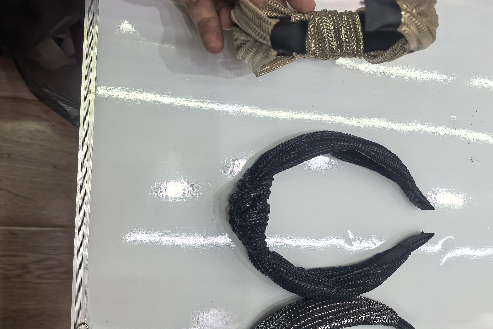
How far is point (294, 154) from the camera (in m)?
0.40
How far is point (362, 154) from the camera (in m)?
0.40
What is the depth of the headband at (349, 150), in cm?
42.4
